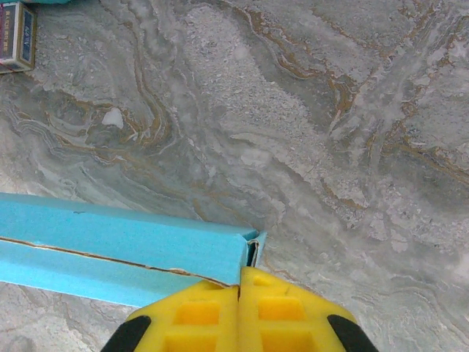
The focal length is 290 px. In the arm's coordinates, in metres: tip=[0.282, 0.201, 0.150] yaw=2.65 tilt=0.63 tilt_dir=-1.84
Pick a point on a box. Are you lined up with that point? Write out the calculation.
Box: at (18, 22)
Spot straight below the gripper: (265, 249)
Error right in the image ≈ -0.219 m
Error up in the image ≈ 0.210 m
Image right, in the arm's axes = (cos(yaw), sin(yaw)) = (cos(2.65), sin(2.65)) = (-0.882, 0.472)
Image up, in the arm's axes = (-sin(yaw), cos(yaw)) = (-0.472, -0.882)
Move = error right × image right + error up × image up = -0.219 × (-0.882, 0.472) + 0.210 × (-0.472, -0.882) = (0.094, -0.289) m
Target = tip + move = (0.282, 0.201) + (0.094, -0.289) = (0.376, -0.088) m
Distance to move = √(0.094² + (-0.289)²) = 0.304 m
Lined up (within 0.02 m)? 0.304 ≥ 0.02, so no
